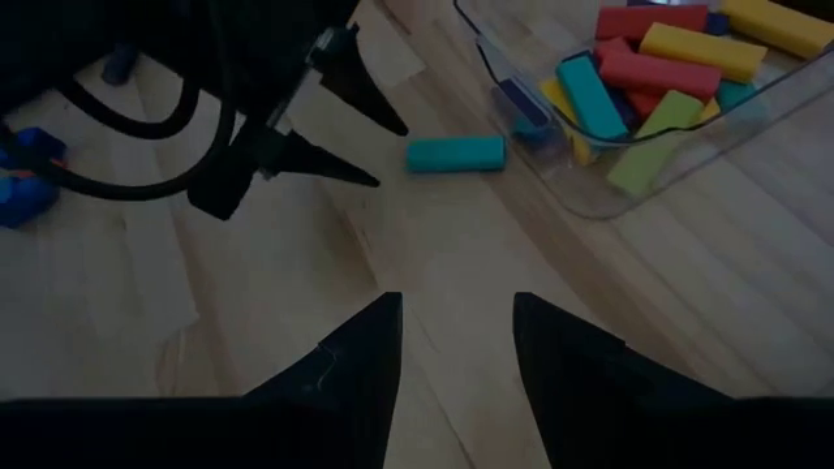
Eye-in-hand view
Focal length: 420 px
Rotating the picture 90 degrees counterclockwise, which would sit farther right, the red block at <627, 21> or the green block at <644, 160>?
the green block
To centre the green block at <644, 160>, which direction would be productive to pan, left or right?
right
